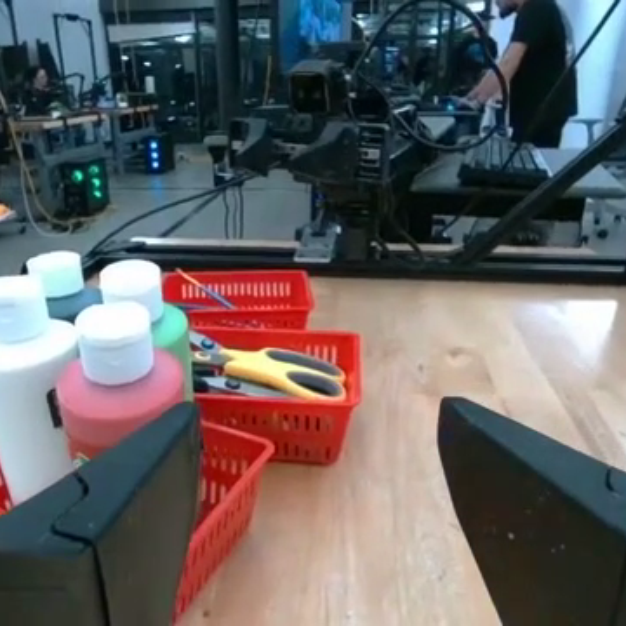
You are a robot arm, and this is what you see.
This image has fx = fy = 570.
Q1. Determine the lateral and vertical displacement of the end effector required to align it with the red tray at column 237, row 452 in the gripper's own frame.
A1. The gripper should go 2.6 centimetres left and 12.9 centimetres down.

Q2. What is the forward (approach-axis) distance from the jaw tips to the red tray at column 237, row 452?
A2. Looks like 18.3 centimetres.

